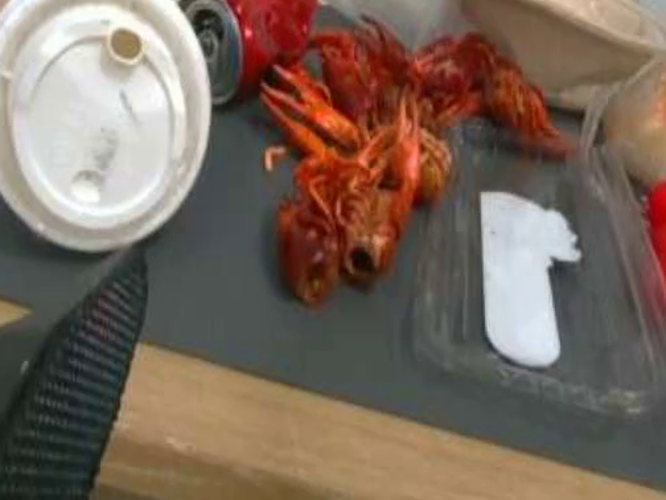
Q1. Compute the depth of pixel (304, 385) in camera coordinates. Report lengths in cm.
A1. 23.8cm

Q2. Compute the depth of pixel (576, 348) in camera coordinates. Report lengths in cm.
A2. 27.6cm

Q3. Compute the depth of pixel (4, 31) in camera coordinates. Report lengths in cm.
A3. 22.3cm

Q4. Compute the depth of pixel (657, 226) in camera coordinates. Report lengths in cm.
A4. 35.4cm

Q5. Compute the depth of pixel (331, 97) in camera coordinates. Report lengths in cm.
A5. 38.9cm

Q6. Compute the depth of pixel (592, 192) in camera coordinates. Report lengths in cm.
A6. 37.7cm

